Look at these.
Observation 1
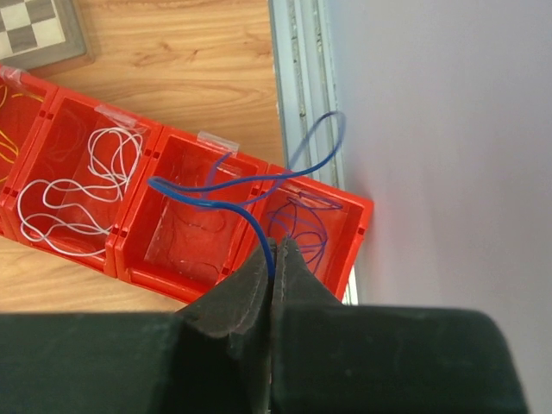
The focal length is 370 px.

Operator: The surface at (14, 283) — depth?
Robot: I'd estimate 0.459 m.
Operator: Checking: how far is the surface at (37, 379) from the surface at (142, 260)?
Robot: 0.444 m
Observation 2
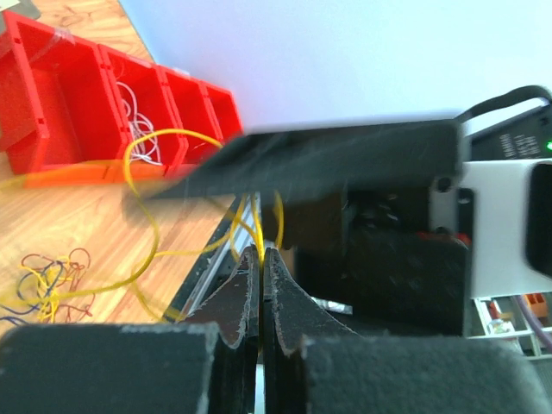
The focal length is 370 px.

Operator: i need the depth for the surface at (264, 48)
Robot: The surface at (264, 48) sits about 0.759 m away.
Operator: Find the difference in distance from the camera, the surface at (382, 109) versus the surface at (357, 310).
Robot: 0.601 m more distance.
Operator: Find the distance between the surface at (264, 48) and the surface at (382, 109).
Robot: Best guess: 0.274 m.
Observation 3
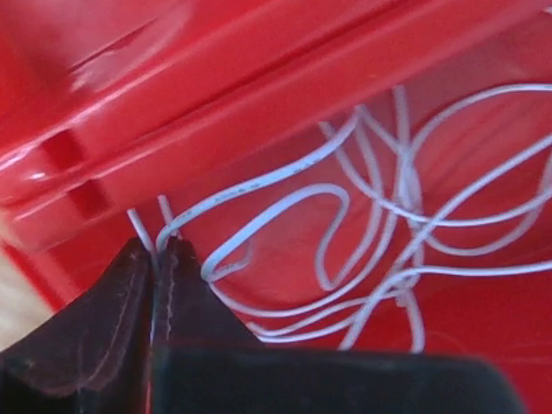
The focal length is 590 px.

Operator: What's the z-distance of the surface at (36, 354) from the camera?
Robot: Estimated at 0.073 m.
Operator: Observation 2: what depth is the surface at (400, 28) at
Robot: 0.691 m from the camera.
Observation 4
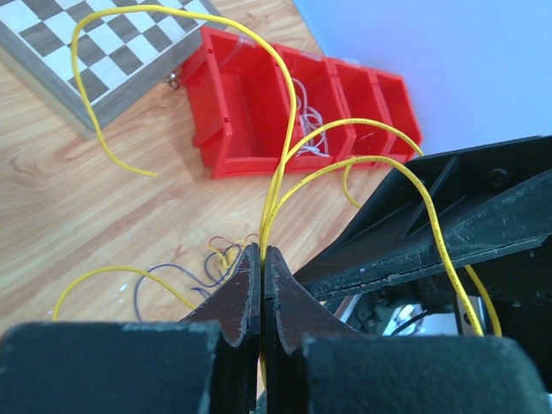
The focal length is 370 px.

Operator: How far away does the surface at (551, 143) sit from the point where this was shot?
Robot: It's roughly 0.116 m from the lens.
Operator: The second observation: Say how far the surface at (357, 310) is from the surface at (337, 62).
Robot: ~0.667 m
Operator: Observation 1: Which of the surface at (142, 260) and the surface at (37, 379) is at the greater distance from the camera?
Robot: The farther one is the surface at (142, 260).
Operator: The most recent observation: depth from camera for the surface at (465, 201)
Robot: Roughly 0.134 m from the viewpoint.
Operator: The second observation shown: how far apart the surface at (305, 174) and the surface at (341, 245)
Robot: That's roughly 0.051 m.
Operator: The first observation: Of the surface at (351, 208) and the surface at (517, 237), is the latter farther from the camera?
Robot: No
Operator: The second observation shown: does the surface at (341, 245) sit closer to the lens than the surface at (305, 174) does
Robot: No
